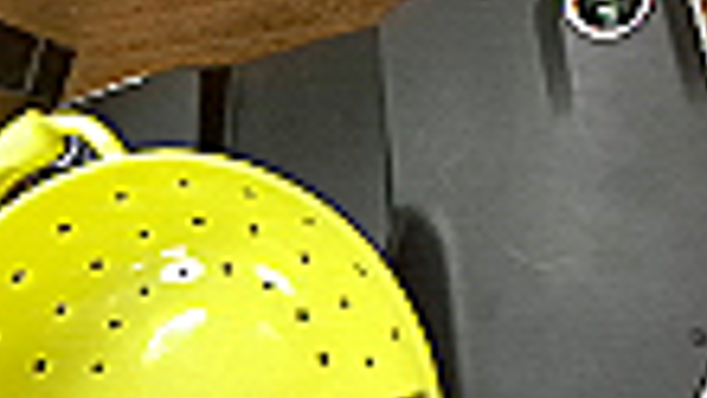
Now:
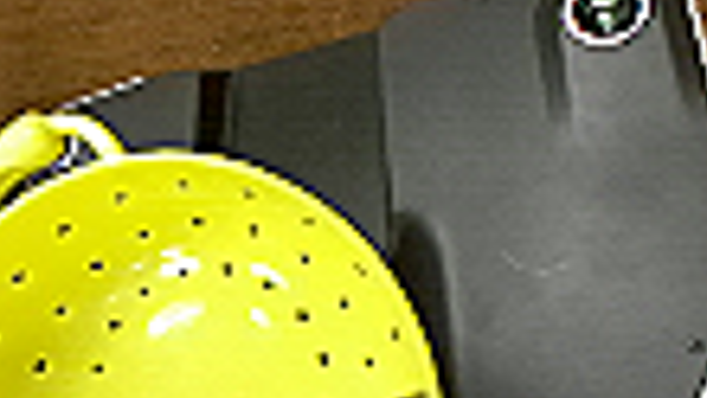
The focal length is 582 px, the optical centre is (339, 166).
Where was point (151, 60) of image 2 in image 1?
[149, 57]
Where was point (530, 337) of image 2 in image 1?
[532, 331]
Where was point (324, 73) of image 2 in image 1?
[324, 69]
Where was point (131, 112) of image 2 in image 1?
[132, 111]
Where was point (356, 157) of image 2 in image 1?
[357, 152]
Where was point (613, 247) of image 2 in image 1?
[616, 240]
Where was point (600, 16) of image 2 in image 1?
[601, 9]
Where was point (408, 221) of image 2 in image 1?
[409, 215]
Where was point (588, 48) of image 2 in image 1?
[592, 41]
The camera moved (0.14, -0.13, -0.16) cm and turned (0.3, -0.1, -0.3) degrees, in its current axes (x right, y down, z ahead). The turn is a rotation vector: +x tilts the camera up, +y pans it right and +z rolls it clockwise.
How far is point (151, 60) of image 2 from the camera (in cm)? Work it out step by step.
Same point in image 1: (149, 57)
Lens distortion: small
With the camera's turn undone = (149, 57) rotated by (-0.3, 0.1, 0.3) degrees = (151, 59)
Shift in y = 59 - 60 = -1 px, too small to triangulate
Depth: about 84.5 cm
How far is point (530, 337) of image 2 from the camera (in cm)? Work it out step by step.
Same point in image 1: (532, 331)
Lens distortion: small
With the camera's turn undone = (532, 331) rotated by (-0.3, 0.1, 0.3) degrees = (533, 335)
Shift in x = 533 - 530 = 3 px, too small to triangulate
Depth: about 38.4 cm
